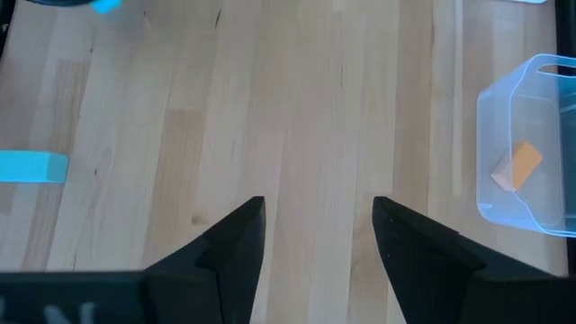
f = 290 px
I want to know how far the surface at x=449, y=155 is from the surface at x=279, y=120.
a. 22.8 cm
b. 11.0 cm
a
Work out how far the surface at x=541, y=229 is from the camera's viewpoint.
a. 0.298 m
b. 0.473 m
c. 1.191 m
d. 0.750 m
a
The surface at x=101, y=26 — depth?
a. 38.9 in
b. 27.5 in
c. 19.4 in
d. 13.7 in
d
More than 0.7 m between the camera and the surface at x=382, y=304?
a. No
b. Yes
a
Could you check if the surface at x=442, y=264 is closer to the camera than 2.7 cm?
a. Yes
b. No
b
